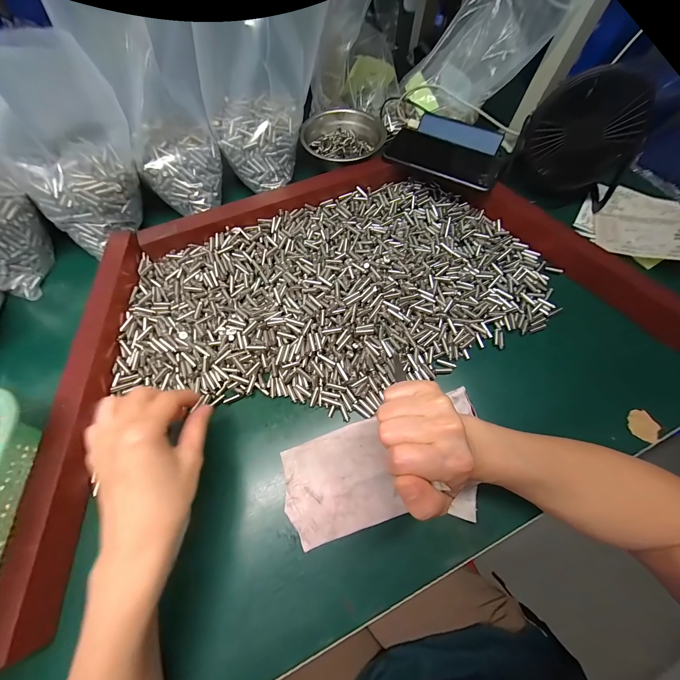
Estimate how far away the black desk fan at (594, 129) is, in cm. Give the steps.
Edge pixels: (622, 66), (542, 192)
True size ≈ 19.9 cm
Size in pixels = √((622 − 542)² + (192 − 66)²) = 149 px
Focal length ≈ 290 px
Distance = focal length × true size ÷ size in pixels = 290 × 19.9 ÷ 149 = 38.7 cm
